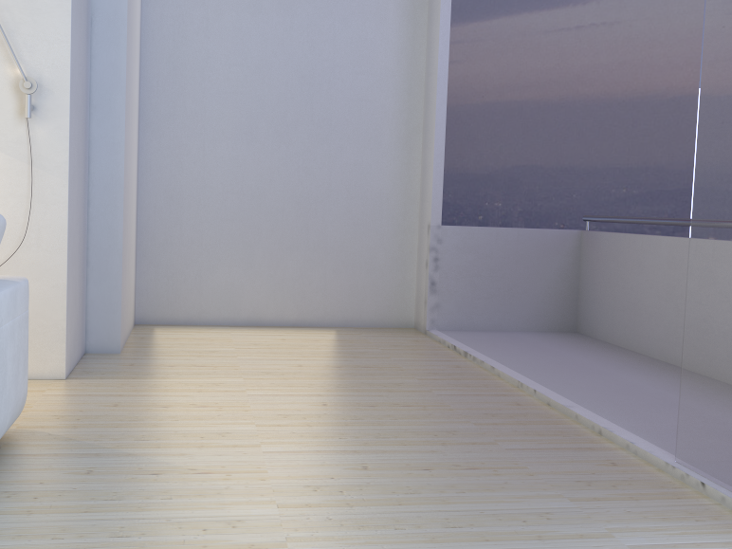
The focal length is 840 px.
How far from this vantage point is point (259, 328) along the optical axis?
233 inches

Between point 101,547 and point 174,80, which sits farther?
point 174,80

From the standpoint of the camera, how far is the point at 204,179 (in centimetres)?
589

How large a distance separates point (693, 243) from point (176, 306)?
155 inches

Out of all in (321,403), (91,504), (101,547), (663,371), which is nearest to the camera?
(101,547)

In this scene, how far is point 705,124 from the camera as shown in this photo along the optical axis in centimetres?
282

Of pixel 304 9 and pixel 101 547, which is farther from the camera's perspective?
pixel 304 9

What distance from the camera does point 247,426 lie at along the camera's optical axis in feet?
10.8

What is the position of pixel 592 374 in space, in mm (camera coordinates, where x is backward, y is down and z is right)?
(-4542, 531, 1207)

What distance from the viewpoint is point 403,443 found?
3162 mm

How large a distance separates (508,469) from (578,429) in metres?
0.72

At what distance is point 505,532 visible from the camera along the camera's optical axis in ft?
7.63

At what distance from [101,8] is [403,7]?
92.0 inches

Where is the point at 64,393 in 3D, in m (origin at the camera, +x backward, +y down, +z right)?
(-3.70, 0.53, -1.34)

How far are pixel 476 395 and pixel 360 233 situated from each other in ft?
7.72

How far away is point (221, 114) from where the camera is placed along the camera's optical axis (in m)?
5.88

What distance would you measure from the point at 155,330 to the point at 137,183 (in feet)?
3.32

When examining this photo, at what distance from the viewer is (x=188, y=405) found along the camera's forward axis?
3.59 metres

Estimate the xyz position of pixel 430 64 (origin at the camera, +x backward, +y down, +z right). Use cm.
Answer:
(-599, -149, 46)

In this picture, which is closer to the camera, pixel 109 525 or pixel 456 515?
pixel 109 525

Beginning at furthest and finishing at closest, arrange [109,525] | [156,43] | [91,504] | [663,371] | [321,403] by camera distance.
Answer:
[156,43], [663,371], [321,403], [91,504], [109,525]

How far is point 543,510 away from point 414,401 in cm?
139

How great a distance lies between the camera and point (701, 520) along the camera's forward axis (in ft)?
8.19
